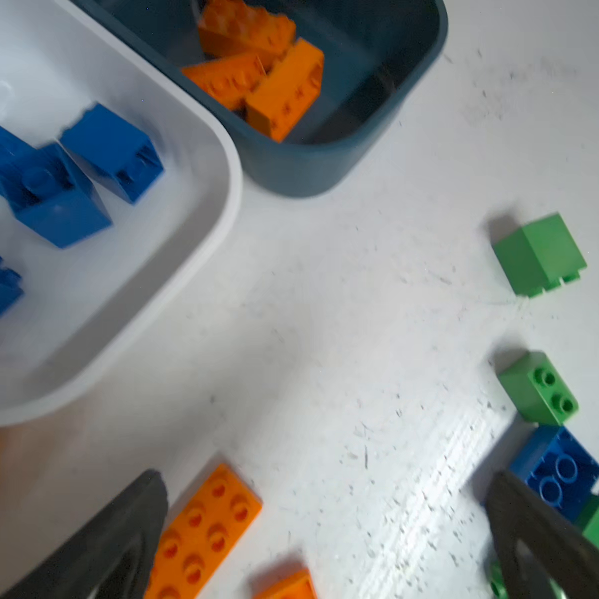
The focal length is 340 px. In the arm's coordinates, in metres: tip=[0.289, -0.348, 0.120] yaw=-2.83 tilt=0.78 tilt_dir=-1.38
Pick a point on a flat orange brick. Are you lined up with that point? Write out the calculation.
Flat orange brick: at (204, 529)
Spot straight below the gripper: (299, 446)
Gap right in the picture ≈ -0.048 m
Gap up in the picture ≈ -0.035 m
Picture right, in the arm's axes = (cos(yaw), sin(yaw)) = (cos(-2.83), sin(-2.83)) = (-0.952, -0.307)
Picture up, in the arm's axes = (-sin(yaw), cos(yaw)) = (0.307, -0.952)
Move = gap right * picture right + gap up * picture up = -0.048 * (-0.952, -0.307) + (-0.035) * (0.307, -0.952) = (0.035, 0.048) m
Target = tip + move = (0.289, -0.348) + (0.035, 0.048) = (0.324, -0.300) m
Length of the move = sqrt(0.035^2 + 0.048^2) = 0.059 m
Lined up (within 0.02 m)? 0.059 >= 0.02, so no
